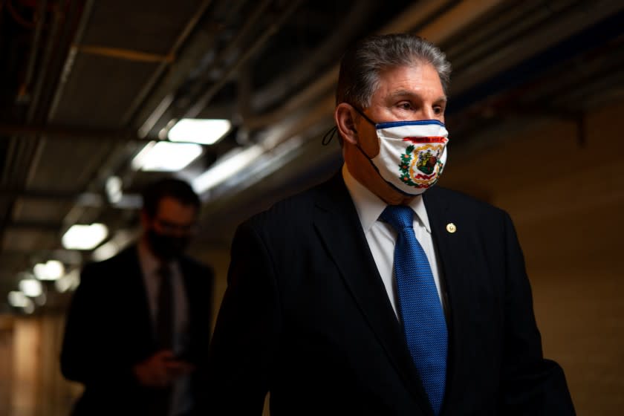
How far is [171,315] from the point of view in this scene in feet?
10.2

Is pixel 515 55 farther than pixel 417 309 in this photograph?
Yes

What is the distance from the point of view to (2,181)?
557 centimetres

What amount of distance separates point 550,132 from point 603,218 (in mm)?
691

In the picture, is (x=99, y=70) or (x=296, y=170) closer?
(x=99, y=70)

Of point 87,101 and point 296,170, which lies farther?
point 296,170

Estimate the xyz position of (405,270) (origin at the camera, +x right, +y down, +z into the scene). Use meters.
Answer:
(0.18, 0.12, 1.53)

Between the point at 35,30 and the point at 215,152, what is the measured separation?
8.80ft

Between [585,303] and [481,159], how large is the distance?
134 centimetres

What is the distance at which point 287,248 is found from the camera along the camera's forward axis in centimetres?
153

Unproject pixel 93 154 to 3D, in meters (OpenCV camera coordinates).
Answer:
(-1.34, -0.33, 4.75)

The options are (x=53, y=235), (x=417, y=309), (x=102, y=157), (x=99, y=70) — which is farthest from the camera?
(x=53, y=235)

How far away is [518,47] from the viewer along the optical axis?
9.84 feet

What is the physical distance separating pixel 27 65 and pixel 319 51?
2.20m

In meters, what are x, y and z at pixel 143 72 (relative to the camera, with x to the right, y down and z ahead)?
(-0.77, -0.62, 3.52)

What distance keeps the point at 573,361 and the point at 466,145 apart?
5.58ft

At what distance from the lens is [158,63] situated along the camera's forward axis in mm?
3438

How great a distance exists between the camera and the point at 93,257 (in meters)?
10.1

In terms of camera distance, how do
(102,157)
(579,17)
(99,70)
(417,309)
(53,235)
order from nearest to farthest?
1. (417,309)
2. (579,17)
3. (99,70)
4. (102,157)
5. (53,235)

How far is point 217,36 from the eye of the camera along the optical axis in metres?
3.29

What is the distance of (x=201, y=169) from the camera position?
21.7 ft

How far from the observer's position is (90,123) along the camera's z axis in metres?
4.21

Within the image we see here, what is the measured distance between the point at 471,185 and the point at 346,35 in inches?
49.4
